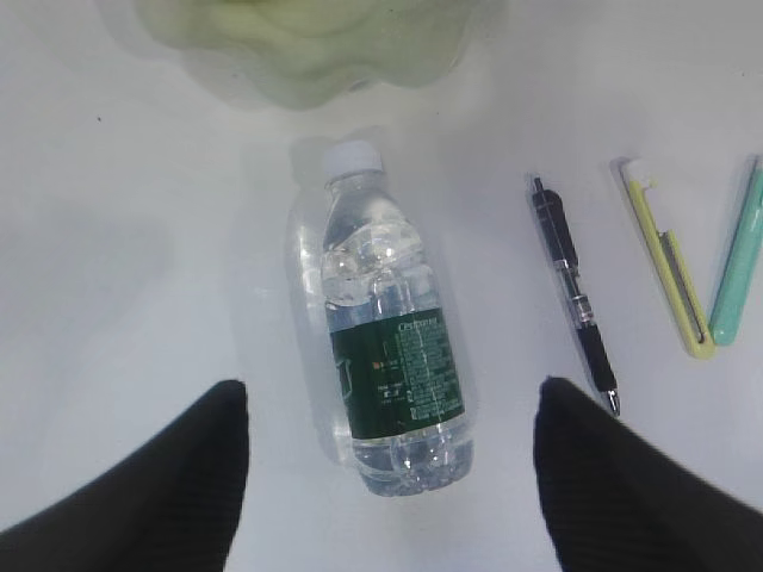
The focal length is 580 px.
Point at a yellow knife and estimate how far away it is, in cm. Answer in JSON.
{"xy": [668, 255], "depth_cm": 36.2}
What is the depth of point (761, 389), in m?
0.363
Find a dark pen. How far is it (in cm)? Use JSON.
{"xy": [575, 292], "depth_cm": 34.5}
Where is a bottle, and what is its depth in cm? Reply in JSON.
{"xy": [382, 323], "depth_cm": 27.7}
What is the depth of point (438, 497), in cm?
32.5
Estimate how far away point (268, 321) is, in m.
0.325
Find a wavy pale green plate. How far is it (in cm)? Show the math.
Location: (311, 49)
Edge pixels: (184, 54), (459, 54)
Apparent size = 459 − 184 = 275 px
Actual size ≈ 16.4 cm
Distance = focal length × actual size ÷ apparent size = 580 × 16.4 ÷ 275 = 34.6 cm
